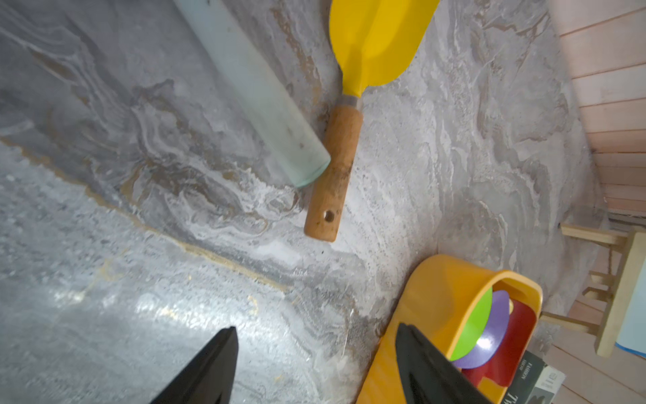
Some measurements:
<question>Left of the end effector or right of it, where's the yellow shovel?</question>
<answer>Right.</answer>
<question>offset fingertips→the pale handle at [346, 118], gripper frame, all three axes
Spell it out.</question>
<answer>Two centimetres to the right, seven centimetres up, eight centimetres forward.</answer>
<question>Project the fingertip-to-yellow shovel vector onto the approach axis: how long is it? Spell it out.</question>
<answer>Twelve centimetres.</answer>
